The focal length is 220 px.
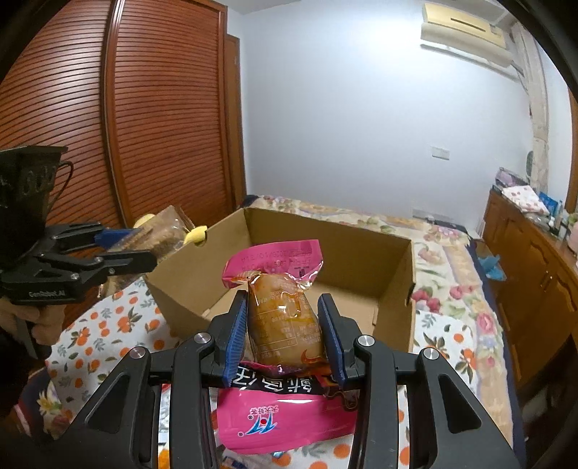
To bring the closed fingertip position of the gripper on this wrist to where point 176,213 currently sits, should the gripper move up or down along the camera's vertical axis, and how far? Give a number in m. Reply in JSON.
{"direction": "up", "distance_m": 0.058}

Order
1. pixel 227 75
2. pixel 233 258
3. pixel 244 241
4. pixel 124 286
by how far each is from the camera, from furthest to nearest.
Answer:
pixel 227 75 → pixel 244 241 → pixel 124 286 → pixel 233 258

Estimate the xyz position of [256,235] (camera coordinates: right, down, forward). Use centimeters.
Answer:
(-5.3, -0.7, 43.3)

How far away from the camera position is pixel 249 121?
2.082m

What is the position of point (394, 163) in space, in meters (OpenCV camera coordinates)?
(0.979, -0.663, 1.717)

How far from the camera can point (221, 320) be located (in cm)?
9.1

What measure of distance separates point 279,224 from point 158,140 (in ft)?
2.586

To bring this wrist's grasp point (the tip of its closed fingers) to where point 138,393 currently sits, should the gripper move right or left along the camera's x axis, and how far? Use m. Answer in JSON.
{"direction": "left", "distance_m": 0.047}

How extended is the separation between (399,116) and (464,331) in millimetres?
1840

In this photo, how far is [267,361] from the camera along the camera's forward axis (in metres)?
0.093

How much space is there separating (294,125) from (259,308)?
2.136m

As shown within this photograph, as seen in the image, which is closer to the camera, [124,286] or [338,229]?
[124,286]

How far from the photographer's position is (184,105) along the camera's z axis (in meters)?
0.863

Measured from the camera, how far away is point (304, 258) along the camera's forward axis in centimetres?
13.3

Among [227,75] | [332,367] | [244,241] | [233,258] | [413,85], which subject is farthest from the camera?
[413,85]

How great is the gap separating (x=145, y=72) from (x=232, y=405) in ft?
3.553

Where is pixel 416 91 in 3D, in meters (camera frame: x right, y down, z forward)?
(1.110, -1.230, 1.308)

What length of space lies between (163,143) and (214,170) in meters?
0.392

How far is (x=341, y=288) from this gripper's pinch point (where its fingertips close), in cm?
28.9

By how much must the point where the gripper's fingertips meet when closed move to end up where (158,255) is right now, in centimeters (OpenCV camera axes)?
(-10.1, -2.3, 2.9)

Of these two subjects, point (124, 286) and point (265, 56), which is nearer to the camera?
point (124, 286)

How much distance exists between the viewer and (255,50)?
5.369 ft

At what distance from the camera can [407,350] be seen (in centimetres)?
14.8

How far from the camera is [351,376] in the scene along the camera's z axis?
6.4 centimetres

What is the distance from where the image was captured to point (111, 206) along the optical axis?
700 millimetres

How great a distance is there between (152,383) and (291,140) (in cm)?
220.4

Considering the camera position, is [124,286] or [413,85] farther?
[413,85]
